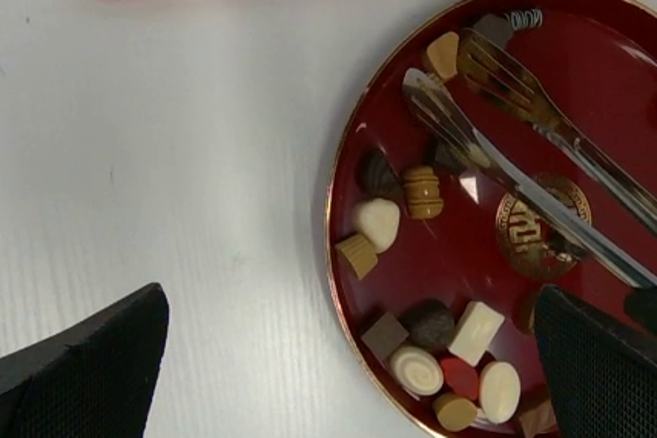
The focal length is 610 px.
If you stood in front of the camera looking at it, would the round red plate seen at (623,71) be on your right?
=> No.
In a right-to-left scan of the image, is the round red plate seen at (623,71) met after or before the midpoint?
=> Before.
